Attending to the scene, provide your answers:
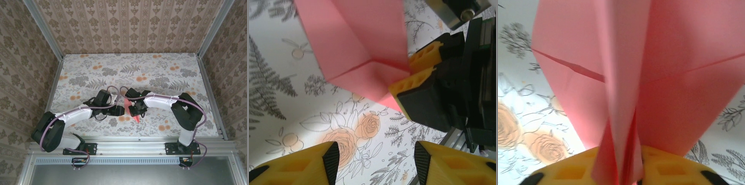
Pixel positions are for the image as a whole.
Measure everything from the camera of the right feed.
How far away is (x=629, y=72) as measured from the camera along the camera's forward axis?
85 millimetres

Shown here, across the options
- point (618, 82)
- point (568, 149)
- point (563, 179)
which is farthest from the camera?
point (568, 149)

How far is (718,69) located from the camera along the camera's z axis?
0.08 m

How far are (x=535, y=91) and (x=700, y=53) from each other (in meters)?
0.09

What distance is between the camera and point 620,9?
75 mm

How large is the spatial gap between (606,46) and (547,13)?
0.03 meters

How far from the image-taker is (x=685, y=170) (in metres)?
0.07

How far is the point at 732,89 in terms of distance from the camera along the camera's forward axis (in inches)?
3.20

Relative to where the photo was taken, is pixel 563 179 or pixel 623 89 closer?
pixel 563 179

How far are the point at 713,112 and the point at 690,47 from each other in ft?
0.12

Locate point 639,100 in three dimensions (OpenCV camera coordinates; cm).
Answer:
(1.0, 0.4, 8.9)

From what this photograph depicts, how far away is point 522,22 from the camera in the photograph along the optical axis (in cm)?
8.6

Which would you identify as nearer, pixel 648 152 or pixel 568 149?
pixel 648 152

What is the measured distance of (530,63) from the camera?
9.3 centimetres

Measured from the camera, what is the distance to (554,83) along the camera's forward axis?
9.5 cm

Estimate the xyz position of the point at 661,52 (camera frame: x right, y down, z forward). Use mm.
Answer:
(19, -19, 80)

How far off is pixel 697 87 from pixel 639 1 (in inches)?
1.95
